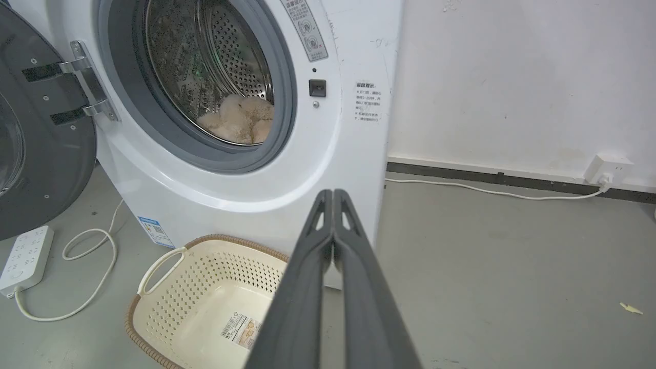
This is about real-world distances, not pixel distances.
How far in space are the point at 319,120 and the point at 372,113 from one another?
0.269ft

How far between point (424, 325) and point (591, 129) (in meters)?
0.758

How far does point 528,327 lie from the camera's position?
1.714ft

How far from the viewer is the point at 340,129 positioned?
0.333 metres

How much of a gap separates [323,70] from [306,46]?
34mm

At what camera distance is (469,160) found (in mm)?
864

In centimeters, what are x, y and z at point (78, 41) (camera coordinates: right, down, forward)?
(-40.2, -22.7, 38.6)

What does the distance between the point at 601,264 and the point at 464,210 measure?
0.362 meters

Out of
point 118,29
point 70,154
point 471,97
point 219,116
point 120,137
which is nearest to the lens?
point 118,29

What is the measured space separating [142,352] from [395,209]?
0.748 m

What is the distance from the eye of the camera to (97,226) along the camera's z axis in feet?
2.685

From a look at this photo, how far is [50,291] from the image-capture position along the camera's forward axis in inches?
24.86

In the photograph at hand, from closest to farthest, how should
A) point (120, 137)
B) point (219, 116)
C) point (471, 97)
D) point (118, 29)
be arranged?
1. point (118, 29)
2. point (120, 137)
3. point (219, 116)
4. point (471, 97)

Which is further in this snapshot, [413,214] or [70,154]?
[413,214]

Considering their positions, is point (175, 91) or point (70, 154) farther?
point (175, 91)

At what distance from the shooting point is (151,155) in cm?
50.7

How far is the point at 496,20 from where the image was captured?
62.1 cm

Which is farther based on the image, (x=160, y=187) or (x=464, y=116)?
(x=464, y=116)

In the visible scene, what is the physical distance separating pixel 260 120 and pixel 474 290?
2.158 ft

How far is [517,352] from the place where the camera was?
487 millimetres

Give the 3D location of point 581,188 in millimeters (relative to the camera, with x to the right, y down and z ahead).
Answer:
(857, 26, 801)

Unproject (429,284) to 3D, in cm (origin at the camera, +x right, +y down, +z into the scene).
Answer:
(25.7, 25.6, 61.5)

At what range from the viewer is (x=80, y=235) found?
31.20 inches
